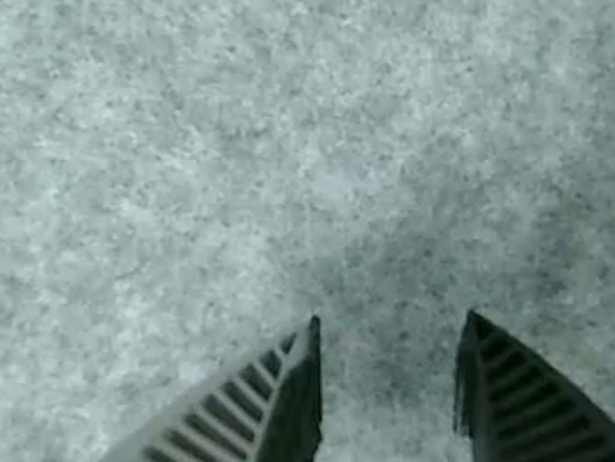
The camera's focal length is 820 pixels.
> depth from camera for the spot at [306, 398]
11.4cm.
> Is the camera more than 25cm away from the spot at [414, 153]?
No.
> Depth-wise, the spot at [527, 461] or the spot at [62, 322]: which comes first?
The spot at [527, 461].
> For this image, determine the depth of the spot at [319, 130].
13.0cm.
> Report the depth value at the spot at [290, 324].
13.5cm.
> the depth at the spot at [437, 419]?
13.9cm.
